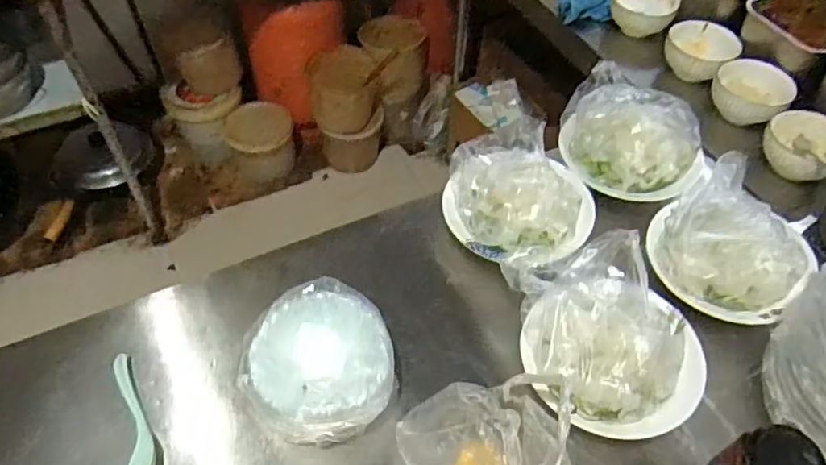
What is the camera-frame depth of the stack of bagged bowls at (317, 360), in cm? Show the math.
Edges: (319, 277), (319, 445)
True size across the view ≈ 18.2 cm
Size in the image = 445 - 277 = 168 px
Focal length ≈ 600 px
Distance = focal length · true size / size in the image = 600 · 18.2 / 168 = 65.0 cm
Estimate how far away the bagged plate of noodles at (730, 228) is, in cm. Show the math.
Edges: (676, 198), (795, 297)
True size across the view ≈ 17.9 cm
Size in the image = √((795 - 676)² + (297 - 198)²) = 155 px
Distance = focal length · true size / size in the image = 600 · 17.9 / 155 = 69.3 cm
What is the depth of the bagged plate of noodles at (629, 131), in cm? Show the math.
Edges: (565, 107), (688, 172)
True size across the view ≈ 18.8 cm
Size in the image = √((688 - 565)² + (172 - 107)²) = 139 px
Distance = focal length · true size / size in the image = 600 · 18.8 / 139 = 81.2 cm
